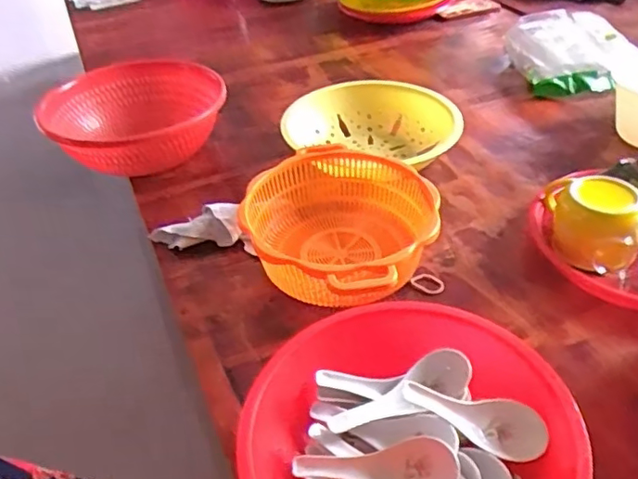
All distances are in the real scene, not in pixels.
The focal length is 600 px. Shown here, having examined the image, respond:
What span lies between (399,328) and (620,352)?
0.757 ft

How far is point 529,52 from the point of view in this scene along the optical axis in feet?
3.542

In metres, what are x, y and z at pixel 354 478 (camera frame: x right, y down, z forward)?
(0.027, 0.179, 0.449)

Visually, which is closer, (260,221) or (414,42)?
(260,221)

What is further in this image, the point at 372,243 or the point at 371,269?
the point at 372,243

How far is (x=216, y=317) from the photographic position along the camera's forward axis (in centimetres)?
65.2

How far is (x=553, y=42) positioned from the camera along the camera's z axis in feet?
3.422

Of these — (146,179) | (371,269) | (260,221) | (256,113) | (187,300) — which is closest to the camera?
(371,269)

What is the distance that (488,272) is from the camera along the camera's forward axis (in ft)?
2.254

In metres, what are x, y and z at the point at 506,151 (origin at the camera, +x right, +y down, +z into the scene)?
(0.305, -0.142, 0.952)

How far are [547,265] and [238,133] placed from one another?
53.4 cm

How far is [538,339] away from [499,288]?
85mm

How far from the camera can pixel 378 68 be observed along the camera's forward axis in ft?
3.852

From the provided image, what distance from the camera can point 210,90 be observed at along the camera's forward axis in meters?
0.935

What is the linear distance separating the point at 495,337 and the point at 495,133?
0.534 metres

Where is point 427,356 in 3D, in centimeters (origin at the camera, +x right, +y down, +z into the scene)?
(9.4, 10.1, 50.9)

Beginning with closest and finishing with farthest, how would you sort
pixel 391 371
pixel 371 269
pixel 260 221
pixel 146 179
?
pixel 391 371, pixel 371 269, pixel 260 221, pixel 146 179

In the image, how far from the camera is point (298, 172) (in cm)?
75.3

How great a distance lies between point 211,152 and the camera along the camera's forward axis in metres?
0.932

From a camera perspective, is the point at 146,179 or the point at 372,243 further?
the point at 146,179

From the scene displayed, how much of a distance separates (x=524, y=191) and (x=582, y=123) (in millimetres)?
245

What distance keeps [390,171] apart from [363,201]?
61 millimetres

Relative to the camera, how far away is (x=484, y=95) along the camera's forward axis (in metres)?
1.006
